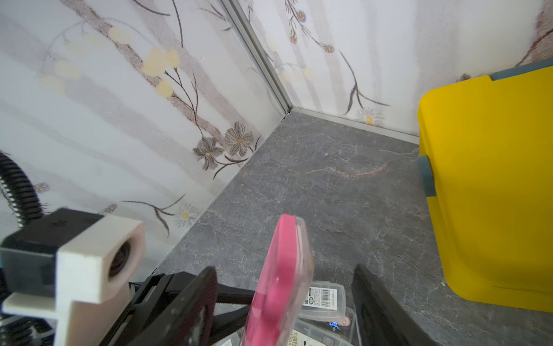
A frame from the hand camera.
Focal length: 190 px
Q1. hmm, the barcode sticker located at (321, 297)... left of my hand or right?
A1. Right.

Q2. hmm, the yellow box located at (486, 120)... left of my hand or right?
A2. Right.

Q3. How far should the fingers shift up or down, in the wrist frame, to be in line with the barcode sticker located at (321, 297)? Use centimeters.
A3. Down: 20.2 cm.

